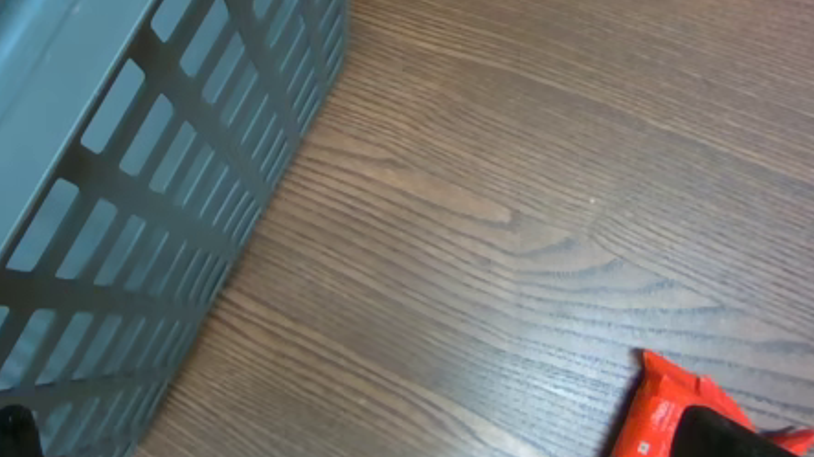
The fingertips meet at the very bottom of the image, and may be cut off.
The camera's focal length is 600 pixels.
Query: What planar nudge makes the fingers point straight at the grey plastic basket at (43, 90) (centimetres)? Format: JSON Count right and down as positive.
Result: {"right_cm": -6.5, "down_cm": -4.2}
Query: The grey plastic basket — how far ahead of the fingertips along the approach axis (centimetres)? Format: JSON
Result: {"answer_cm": 5.9}
